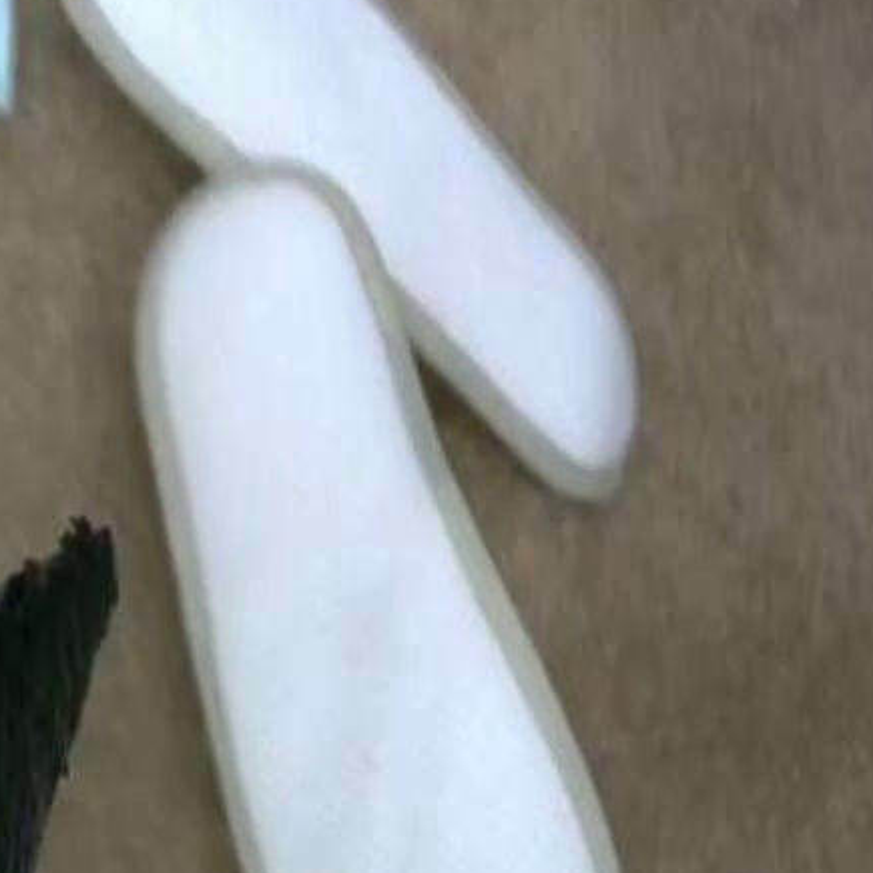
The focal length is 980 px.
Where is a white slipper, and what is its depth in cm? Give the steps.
Location: (408, 787)
Edge pixels: (206, 723), (521, 626)
Size in pixels = √((521 − 206)² + (723 − 626)²) = 330 px
Real size ≈ 10.1 cm
Distance = focal length × real size ÷ size in pixels = 980 × 10.1 ÷ 330 = 30.0 cm
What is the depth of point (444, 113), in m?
0.39
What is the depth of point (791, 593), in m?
0.44
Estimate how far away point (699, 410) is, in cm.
44.5
